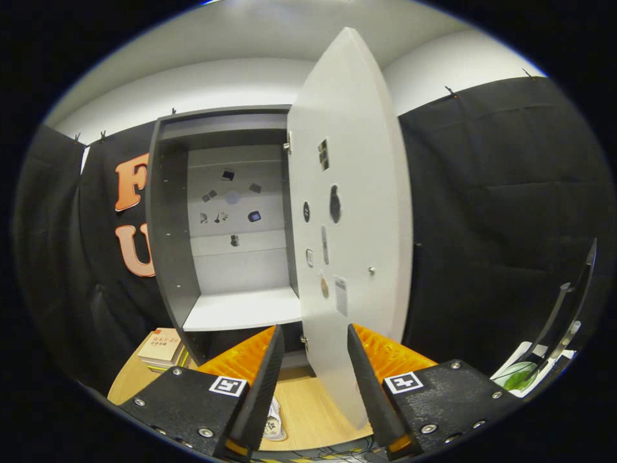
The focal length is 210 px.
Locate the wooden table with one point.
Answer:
(310, 405)

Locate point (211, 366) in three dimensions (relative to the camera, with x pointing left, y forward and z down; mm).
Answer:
(54, 83, 83)

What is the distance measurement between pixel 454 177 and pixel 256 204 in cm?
88.0

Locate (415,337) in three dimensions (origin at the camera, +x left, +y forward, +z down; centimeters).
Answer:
(-60.0, 93.1, 67.6)

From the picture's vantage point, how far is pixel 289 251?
0.700m

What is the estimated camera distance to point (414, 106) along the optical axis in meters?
1.036

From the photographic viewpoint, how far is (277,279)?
2.480ft

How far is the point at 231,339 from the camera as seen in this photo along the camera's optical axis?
0.635 meters

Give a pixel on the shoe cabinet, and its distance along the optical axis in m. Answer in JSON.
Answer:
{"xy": [220, 225], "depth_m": 0.693}

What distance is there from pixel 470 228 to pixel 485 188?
215 mm

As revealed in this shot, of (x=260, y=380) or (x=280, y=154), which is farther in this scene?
(x=280, y=154)

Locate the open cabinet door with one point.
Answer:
[348,212]

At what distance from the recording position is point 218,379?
0.066m

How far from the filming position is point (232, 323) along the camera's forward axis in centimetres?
45.1

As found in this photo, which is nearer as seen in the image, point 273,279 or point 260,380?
point 260,380

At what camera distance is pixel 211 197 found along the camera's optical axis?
0.681 metres

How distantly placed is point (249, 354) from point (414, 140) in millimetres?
1299

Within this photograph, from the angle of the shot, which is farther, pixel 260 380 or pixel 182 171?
pixel 182 171

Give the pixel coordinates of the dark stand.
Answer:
(567, 315)

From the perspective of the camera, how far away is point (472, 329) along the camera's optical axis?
0.630 meters

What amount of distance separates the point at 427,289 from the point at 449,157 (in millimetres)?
768
